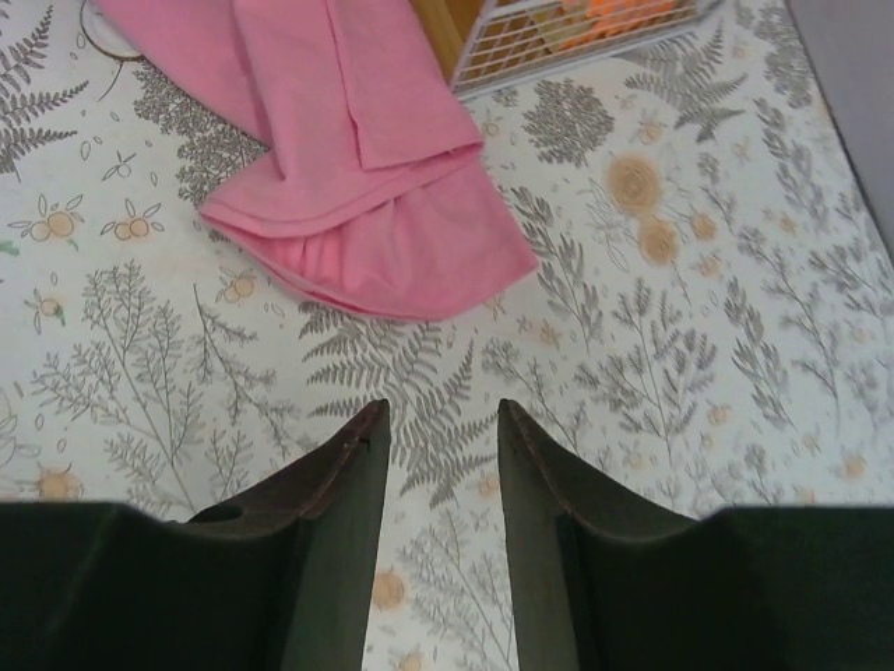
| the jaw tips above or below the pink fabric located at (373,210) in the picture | below |
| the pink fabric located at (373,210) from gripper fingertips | 18.6cm |
